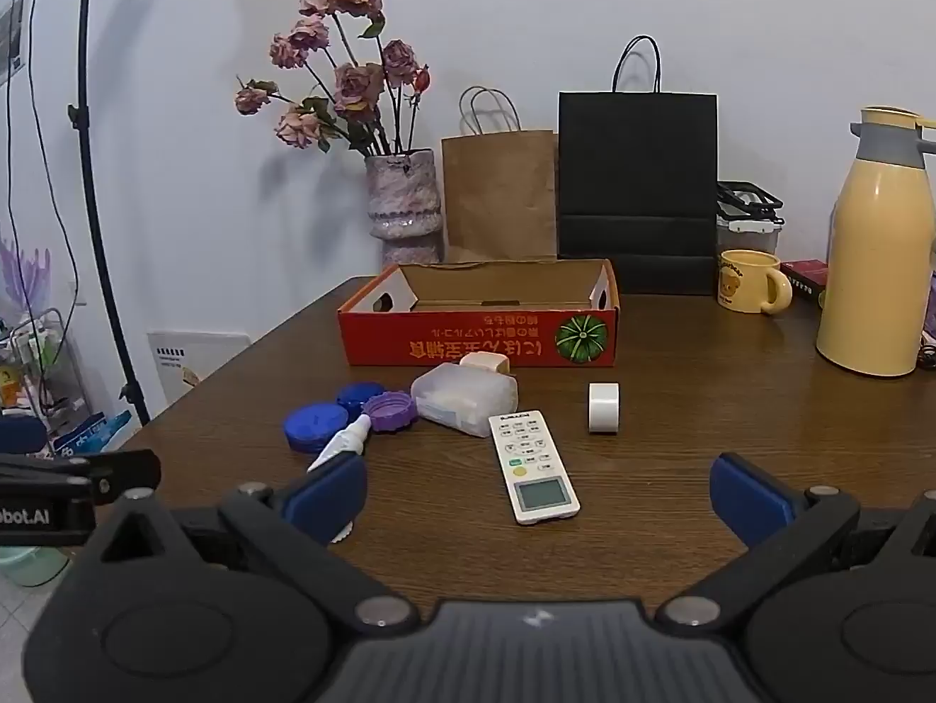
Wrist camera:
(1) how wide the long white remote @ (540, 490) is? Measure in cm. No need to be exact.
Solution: Maybe 5 cm.
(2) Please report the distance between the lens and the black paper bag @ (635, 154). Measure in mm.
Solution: Estimated at 776 mm.
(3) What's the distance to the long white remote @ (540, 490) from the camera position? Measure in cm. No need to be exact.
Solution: 38 cm or so.
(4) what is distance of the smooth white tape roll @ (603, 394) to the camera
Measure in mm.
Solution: It's roughly 451 mm from the lens.
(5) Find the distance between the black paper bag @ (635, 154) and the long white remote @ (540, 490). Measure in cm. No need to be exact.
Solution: Somewhere around 58 cm.
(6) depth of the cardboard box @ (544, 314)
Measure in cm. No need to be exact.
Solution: Roughly 57 cm from the viewpoint.
